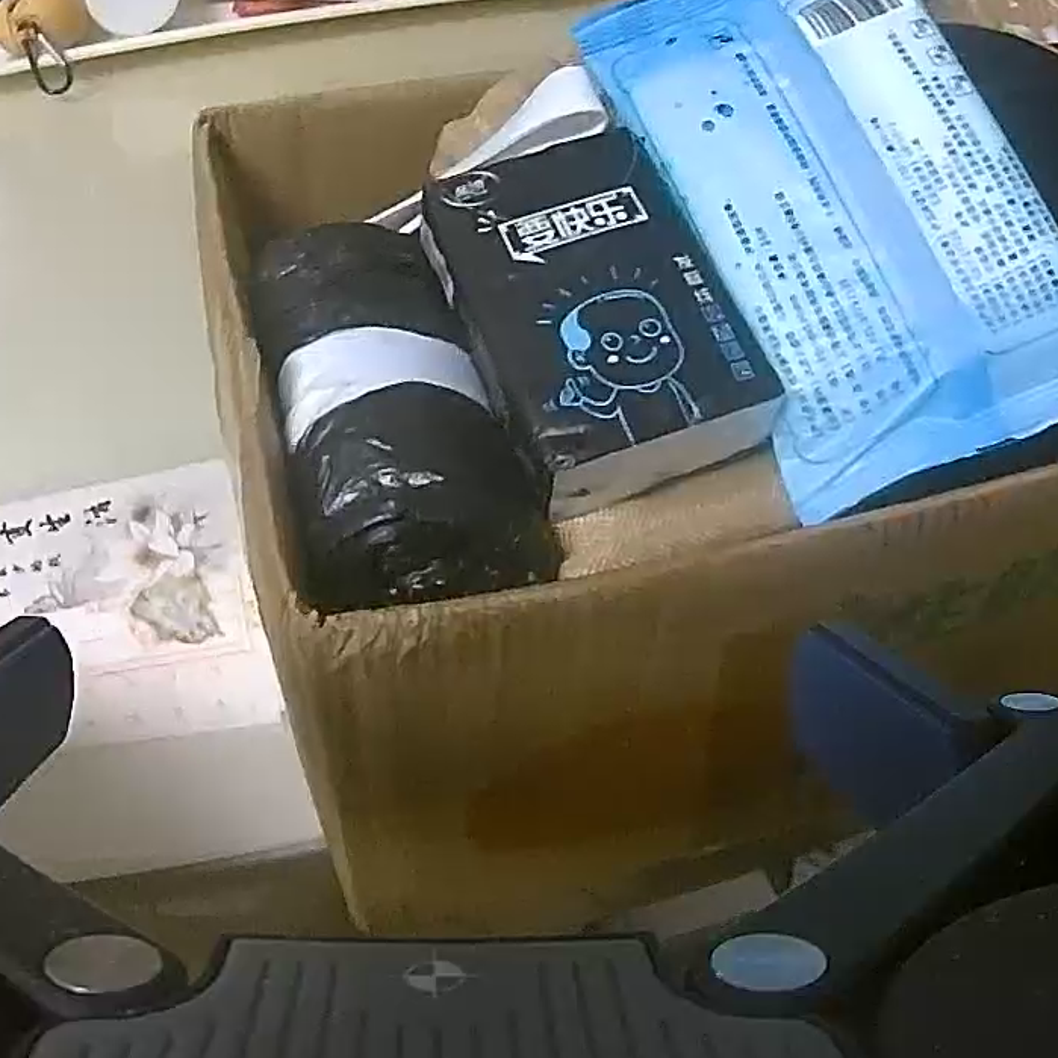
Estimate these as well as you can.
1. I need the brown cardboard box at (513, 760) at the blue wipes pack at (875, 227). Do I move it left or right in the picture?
Right.
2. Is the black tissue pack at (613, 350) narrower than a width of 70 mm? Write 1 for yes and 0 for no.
1
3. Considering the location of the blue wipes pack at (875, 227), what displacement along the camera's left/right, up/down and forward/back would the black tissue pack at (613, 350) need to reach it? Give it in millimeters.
Right by 56 mm, up by 25 mm, forward by 5 mm.
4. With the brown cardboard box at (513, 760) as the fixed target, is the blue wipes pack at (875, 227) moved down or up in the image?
Down.
